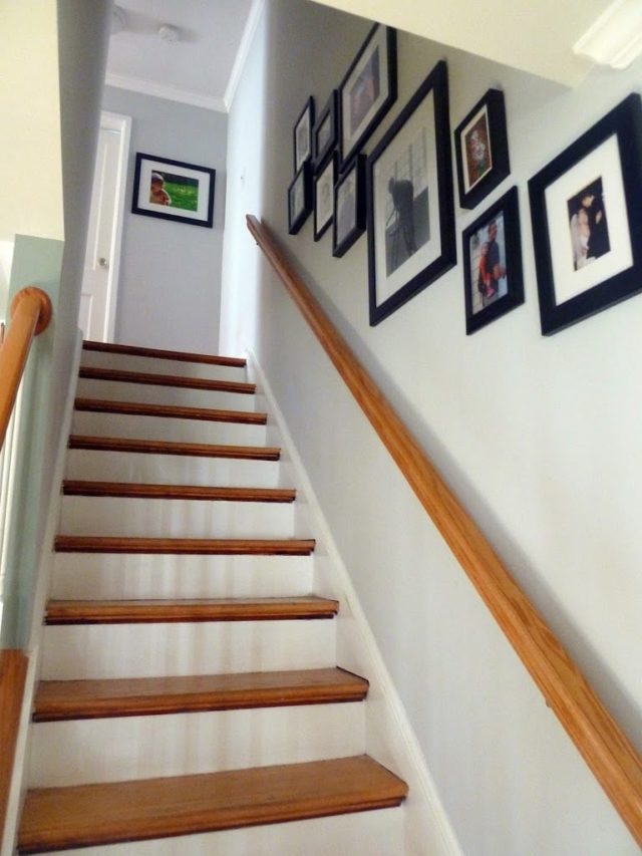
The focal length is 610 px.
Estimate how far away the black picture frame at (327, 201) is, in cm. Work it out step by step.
Endpoints: (327, 159), (320, 240)
Physical size: about 30.7 cm
Size in the image = sqrt((327 - 320)^2 + (240 - 159)^2) = 81 px
Depth = focal length * physical size / size in the image = 610 * 30.7 / 81 = 231.2 cm
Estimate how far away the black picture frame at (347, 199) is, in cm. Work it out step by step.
Endpoints: (362, 154), (336, 257)
Physical size: about 35.6 cm
Size in the image = sqrt((362 - 336)^2 + (257 - 154)^2) = 106 px
Depth = focal length * physical size / size in the image = 610 * 35.6 / 106 = 204.9 cm
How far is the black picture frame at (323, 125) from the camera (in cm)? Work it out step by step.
Endpoints: (336, 89), (317, 170)
Physical size: about 31.8 cm
Size in the image = sqrt((336 - 317)^2 + (170 - 89)^2) = 83 px
Depth = focal length * physical size / size in the image = 610 * 31.8 / 83 = 233.7 cm
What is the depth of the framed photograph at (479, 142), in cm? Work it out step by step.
Endpoints: (500, 90), (464, 209)
Physical size: about 26.2 cm
Size in the image = sqrt((500 - 464)^2 + (209 - 90)^2) = 124 px
Depth = focal length * physical size / size in the image = 610 * 26.2 / 124 = 128.9 cm
